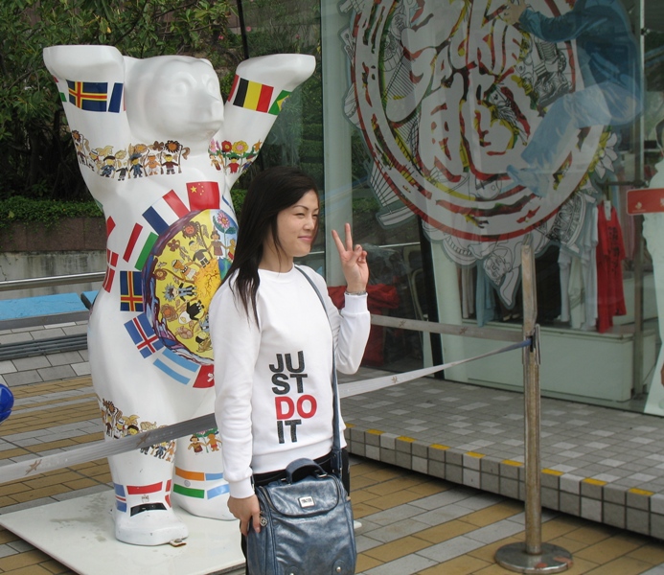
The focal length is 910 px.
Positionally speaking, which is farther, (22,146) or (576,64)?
(22,146)

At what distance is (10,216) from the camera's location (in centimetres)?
1272

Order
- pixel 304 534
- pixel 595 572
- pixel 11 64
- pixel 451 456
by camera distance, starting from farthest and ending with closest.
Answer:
pixel 11 64 > pixel 451 456 > pixel 595 572 > pixel 304 534

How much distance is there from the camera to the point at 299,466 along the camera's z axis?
2.17 metres

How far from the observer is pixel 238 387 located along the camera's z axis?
2135 millimetres

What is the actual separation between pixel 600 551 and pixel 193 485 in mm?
1617

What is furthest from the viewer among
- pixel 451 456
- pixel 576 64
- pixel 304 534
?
pixel 576 64

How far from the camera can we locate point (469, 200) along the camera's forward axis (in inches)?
226

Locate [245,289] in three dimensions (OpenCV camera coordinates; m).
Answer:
(-0.21, 0.01, 2.18)

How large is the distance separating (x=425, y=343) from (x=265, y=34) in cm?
236

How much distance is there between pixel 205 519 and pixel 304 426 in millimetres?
1618

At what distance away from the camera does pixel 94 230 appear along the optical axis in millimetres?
12914

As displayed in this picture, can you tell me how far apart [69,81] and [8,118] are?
8.40 metres

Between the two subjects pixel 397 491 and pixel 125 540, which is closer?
pixel 125 540

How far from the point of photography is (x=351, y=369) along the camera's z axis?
2.42 m

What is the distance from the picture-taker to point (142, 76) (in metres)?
3.53

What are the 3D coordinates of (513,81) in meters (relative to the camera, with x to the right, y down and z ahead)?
(1.06, -1.21, 5.37)

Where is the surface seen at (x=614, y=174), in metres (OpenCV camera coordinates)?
(1.53, -0.61, 4.94)

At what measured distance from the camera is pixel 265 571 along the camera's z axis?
2.10 m

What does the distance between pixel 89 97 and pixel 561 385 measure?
3203mm

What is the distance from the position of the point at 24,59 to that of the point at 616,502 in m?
9.28

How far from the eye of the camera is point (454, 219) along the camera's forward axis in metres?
5.82
